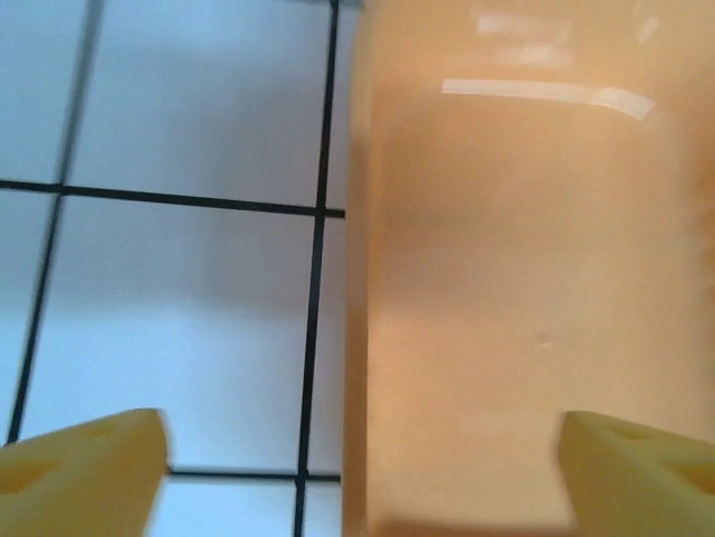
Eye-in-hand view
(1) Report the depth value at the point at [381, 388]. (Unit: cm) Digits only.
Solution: 16
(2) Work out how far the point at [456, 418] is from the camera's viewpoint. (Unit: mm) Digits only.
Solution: 166
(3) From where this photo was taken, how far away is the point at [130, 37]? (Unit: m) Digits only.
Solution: 0.18
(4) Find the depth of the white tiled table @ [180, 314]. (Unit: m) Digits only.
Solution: 0.16
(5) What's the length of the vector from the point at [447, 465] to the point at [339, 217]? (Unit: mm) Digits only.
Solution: 103
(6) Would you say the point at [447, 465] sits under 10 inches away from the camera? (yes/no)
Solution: yes
